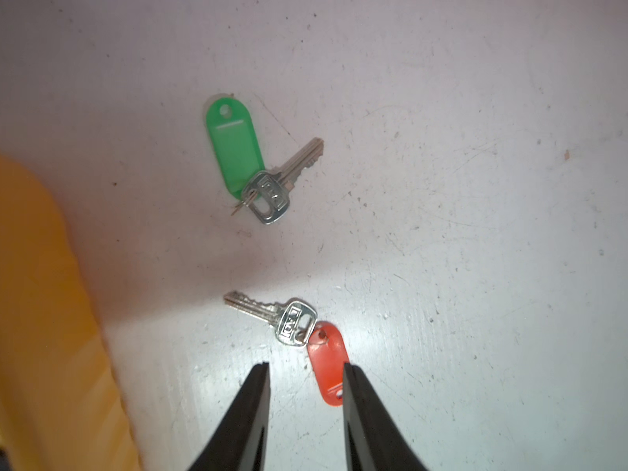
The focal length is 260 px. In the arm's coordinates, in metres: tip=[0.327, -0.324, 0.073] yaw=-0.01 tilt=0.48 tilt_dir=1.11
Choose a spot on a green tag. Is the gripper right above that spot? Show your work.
Green tag: at (228, 116)
Where the gripper would land: (282, 324)
Error right in the image ≈ -0.027 m
Error up in the image ≈ 0.103 m
Image right, in the arm's axes = (cos(yaw), sin(yaw)) = (cos(-0.01), sin(-0.01)) = (1.000, -0.010)
Image up, in the arm's axes = (-sin(yaw), cos(yaw)) = (0.010, 1.000)
Move = error right × image right + error up × image up = -0.027 × (1.000, -0.010) + 0.103 × (0.010, 1.000) = (-0.026, 0.103) m
New position = tip + move = (0.327, -0.324) + (-0.026, 0.103) = (0.301, -0.221) m
Distance to move = √((-0.026)² + 0.103²) = 0.106 m
Lined up (within 0.02 m)? 0.106 ≥ 0.02, so no
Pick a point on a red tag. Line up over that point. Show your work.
Red tag: at (327, 354)
Where the gripper would land: (282, 324)
Error right in the image ≈ 0.026 m
Error up in the image ≈ -0.020 m
Image right, in the arm's axes = (cos(yaw), sin(yaw)) = (cos(-0.01), sin(-0.01)) = (1.000, -0.010)
Image up, in the arm's axes = (-sin(yaw), cos(yaw)) = (0.010, 1.000)
Move = error right × image right + error up × image up = 0.026 × (1.000, -0.010) + (-0.020) × (0.010, 1.000) = (0.026, -0.020) m
New position = tip + move = (0.327, -0.324) + (0.026, -0.020) = (0.353, -0.344) m
Distance to move = √(0.026² + (-0.020)²) = 0.033 m
Lined up already (within 0.02 m)? 0.033 ≥ 0.02, so no
